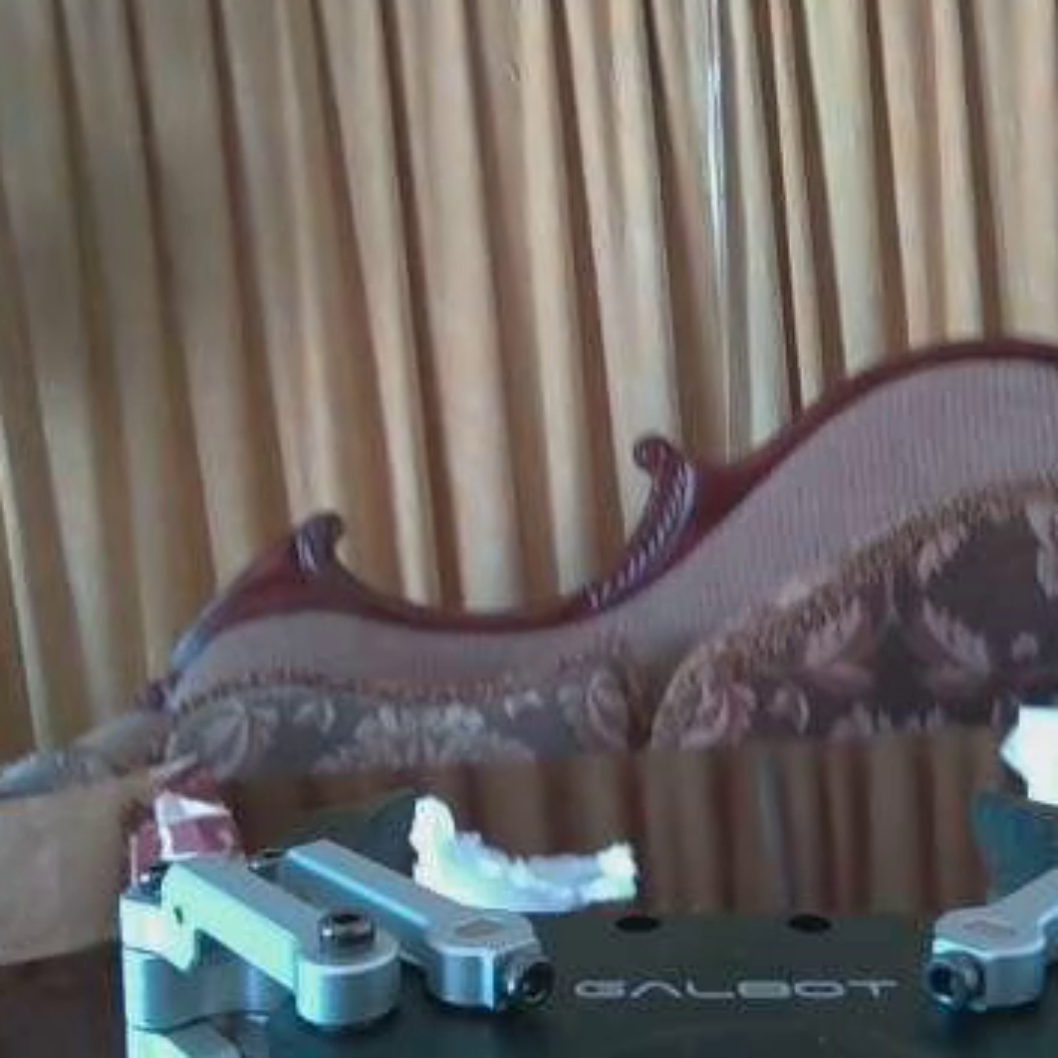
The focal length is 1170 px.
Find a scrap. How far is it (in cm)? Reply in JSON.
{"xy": [515, 868], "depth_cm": 49.3}
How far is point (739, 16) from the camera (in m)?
2.31
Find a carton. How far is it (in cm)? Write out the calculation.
Position in the image: (70, 868)
Endpoints: (54, 791), (85, 949)
Apparent size = √((85 - 54)² + (949 - 791)²) = 161 px
Actual size ≈ 7.0 cm
Distance from the camera = focal length × actual size / apparent size = 1170 × 7.0 / 161 = 50.9 cm
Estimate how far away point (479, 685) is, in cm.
174.9
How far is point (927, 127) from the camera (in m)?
2.34
